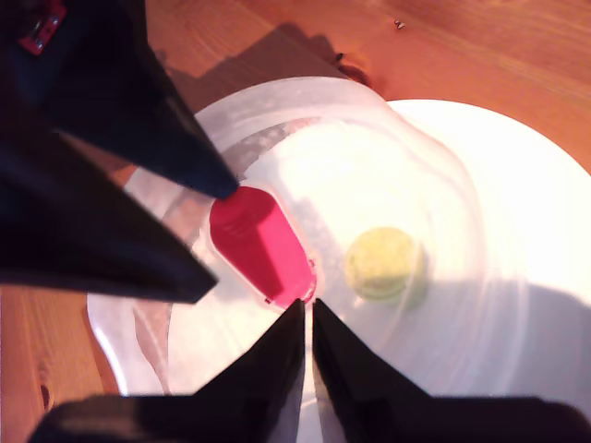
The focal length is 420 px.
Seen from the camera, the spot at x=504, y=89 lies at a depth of 0.213 meters.
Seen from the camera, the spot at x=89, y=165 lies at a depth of 0.088 meters.
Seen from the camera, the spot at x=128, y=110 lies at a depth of 0.147 meters.
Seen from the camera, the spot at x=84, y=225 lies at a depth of 0.091 meters.
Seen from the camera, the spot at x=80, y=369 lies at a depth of 0.261 meters.
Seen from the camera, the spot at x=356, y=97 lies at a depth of 0.210 meters.
